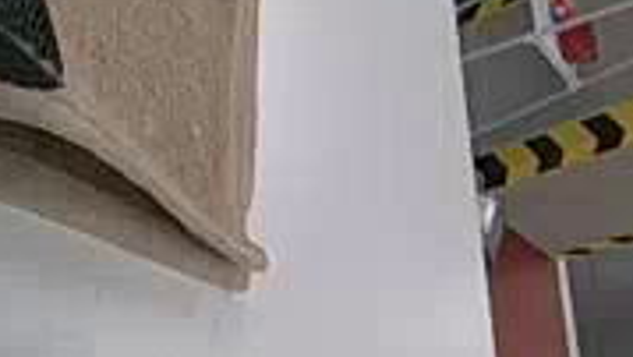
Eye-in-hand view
Prompt: camera distance: the point at 521,203 less than the point at 404,284?
Response: No

Prompt: Has the point at 366,344 got more than 20 centimetres of space between it and the camera?
Response: Yes

Prompt: does the point at 401,217 exceed 78 centimetres in distance from the camera
Response: No

Prompt: i need the depth for the point at 422,61
Response: 55.8 centimetres

Prompt: What's the depth of the point at 535,206 in this frame?
Response: 266.8 centimetres

Prompt: Estimate the real-world distance between the point at 401,217 and the point at 404,284.
Response: 4.4 centimetres

